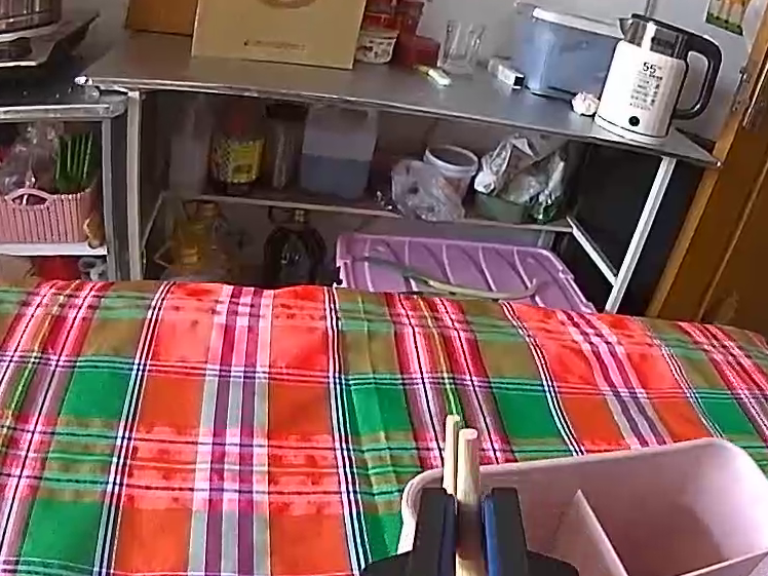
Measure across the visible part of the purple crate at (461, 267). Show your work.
Physical size ≈ 53.6 cm
Edges: (337, 258), (574, 280)
Apparent size = √((574 - 337)² + (280 - 258)²) = 238 px
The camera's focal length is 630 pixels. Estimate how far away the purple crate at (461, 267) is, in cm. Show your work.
Depth = focal length · physical size / apparent size = 630 · 53.6 / 238 = 141.9 cm
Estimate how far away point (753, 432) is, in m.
0.496
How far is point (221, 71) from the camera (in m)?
0.934
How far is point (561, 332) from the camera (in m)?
0.546
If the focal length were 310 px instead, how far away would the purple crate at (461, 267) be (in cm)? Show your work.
Depth = focal length · physical size / apparent size = 310 · 53.6 / 238 = 69.8 cm
